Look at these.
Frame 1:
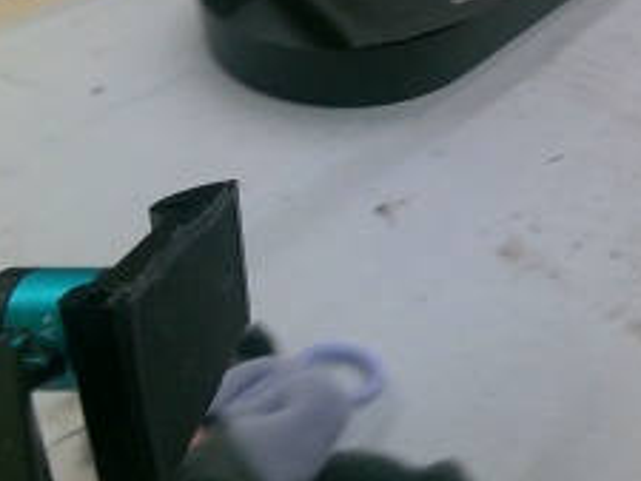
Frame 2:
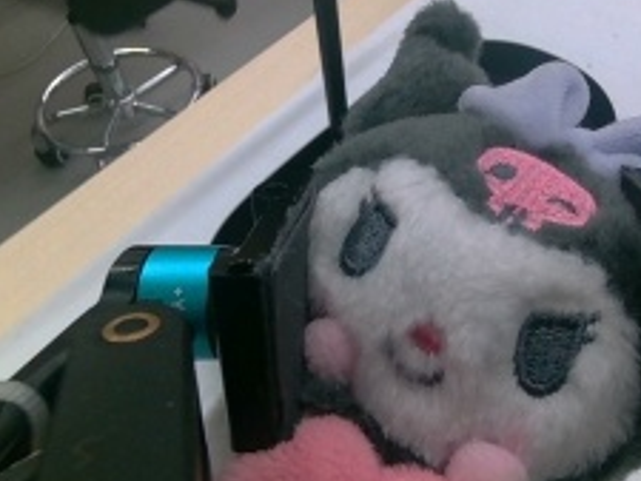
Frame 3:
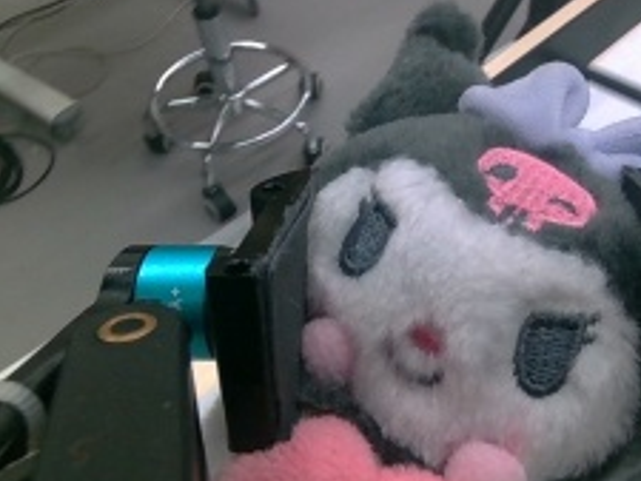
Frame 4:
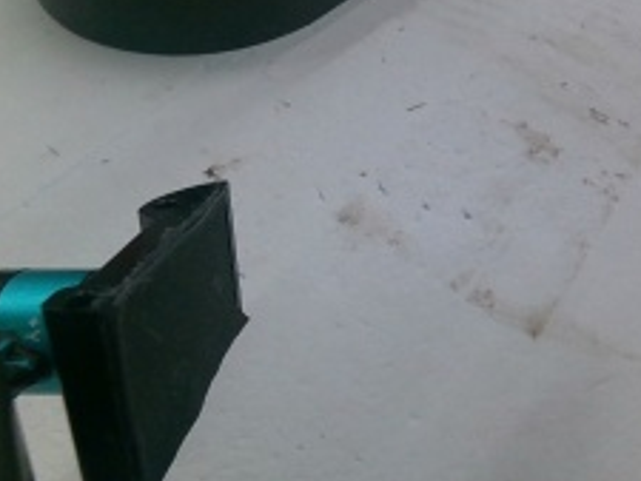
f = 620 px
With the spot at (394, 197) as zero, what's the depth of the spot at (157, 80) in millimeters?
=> 40 mm
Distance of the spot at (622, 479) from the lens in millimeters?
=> 151 mm
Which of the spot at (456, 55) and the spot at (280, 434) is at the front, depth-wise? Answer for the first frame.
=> The spot at (280, 434)
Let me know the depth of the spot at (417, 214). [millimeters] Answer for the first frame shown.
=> 235 mm
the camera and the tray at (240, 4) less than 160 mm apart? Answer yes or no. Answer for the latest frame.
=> No
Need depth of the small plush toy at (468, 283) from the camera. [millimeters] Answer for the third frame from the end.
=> 83 mm
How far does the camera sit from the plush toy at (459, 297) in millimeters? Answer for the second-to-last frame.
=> 84 mm
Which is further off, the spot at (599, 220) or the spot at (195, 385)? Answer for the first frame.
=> The spot at (599, 220)
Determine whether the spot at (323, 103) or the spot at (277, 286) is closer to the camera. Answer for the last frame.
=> The spot at (277, 286)
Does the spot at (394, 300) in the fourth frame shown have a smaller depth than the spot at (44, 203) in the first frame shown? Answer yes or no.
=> Yes
